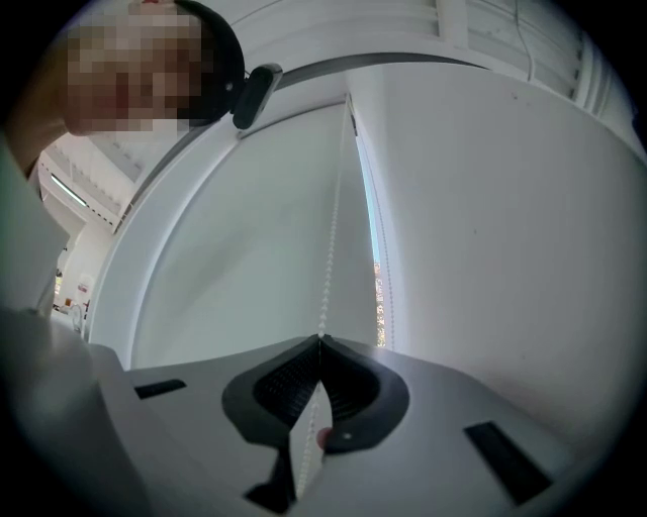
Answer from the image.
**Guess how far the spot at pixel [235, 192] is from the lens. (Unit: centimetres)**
41.3cm

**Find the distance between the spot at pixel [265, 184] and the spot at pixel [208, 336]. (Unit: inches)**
15.1in

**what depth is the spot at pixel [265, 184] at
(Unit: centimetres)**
37.6cm

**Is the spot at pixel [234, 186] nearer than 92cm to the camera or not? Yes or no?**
yes

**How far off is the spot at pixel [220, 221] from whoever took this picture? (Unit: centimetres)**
36.2cm

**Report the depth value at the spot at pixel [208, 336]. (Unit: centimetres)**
22.6cm

